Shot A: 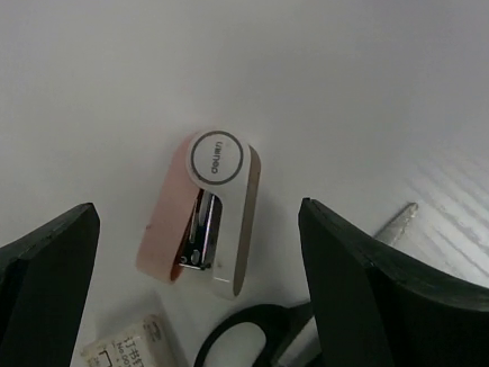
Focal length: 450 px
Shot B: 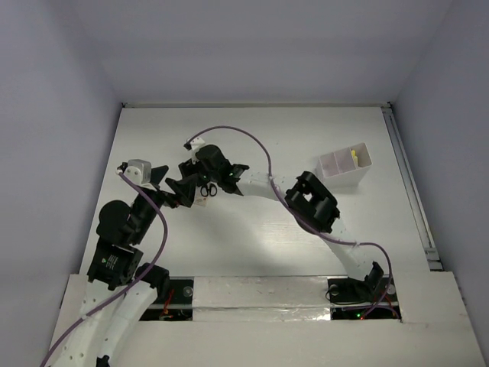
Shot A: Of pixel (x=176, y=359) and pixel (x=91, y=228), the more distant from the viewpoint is pixel (x=176, y=359).
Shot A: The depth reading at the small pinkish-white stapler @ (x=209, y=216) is 17.9 cm.
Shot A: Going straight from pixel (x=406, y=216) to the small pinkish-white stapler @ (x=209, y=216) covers 7.9 cm.
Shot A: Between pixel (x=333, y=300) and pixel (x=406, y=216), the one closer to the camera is pixel (x=333, y=300).
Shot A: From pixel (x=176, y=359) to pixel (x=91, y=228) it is 8.3 cm.
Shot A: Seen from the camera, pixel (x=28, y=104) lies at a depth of 21.8 cm.
